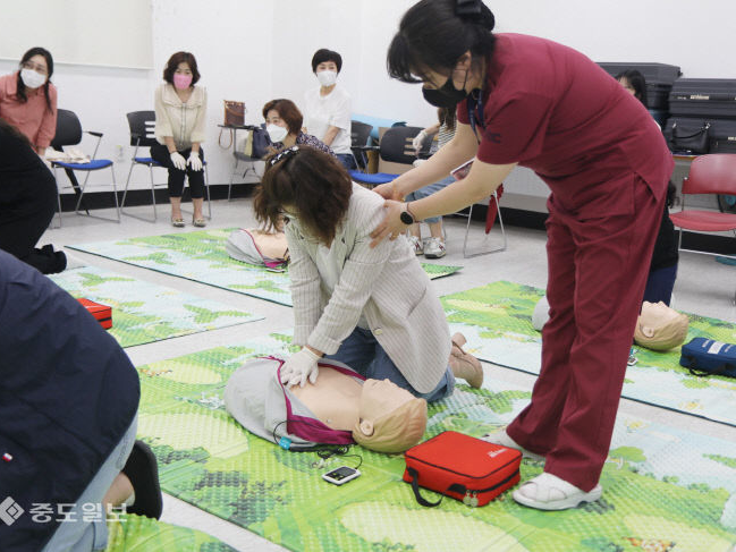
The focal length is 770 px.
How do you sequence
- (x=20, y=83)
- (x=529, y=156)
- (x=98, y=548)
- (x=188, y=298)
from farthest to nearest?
(x=20, y=83), (x=188, y=298), (x=529, y=156), (x=98, y=548)

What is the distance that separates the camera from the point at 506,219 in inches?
271

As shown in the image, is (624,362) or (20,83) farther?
(20,83)

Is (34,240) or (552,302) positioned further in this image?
(34,240)

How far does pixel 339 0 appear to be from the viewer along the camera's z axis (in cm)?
738

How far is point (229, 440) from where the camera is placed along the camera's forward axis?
86.1 inches

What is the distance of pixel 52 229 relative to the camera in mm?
5517

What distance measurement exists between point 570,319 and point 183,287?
252 centimetres

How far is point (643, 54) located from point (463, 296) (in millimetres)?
2945

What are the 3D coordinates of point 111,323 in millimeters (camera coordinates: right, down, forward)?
(-1078, 200, 3242)

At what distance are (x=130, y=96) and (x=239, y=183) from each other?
1.49 meters

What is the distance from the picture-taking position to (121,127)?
653cm

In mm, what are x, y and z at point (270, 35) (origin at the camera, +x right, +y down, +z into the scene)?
(-961, -2370, 7573)

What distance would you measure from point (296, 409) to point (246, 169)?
5808mm

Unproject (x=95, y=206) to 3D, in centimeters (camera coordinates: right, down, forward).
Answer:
(-229, -58, 649)

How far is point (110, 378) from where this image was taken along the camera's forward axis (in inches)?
47.9

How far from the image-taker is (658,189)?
5.89 ft

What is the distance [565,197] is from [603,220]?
0.41 ft

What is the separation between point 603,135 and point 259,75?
20.5ft

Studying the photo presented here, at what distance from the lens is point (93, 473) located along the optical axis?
1.21 metres

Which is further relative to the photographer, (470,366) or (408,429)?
(470,366)

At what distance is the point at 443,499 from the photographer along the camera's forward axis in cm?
191

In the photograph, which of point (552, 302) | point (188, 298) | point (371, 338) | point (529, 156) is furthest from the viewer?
point (188, 298)
